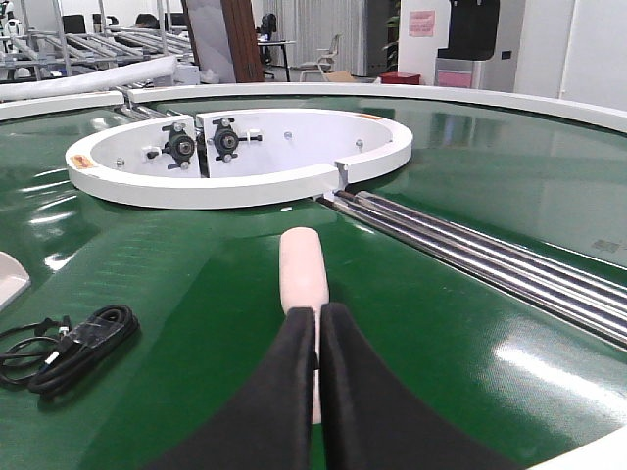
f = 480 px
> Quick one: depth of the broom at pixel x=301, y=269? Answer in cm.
approximately 40.2 cm
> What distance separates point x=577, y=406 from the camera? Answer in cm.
approximately 33.4 cm
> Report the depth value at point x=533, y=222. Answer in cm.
approximately 63.6 cm
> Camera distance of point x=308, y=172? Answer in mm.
approximately 715 mm
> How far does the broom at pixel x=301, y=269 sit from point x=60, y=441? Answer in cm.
approximately 20.4 cm
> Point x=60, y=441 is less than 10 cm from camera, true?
no
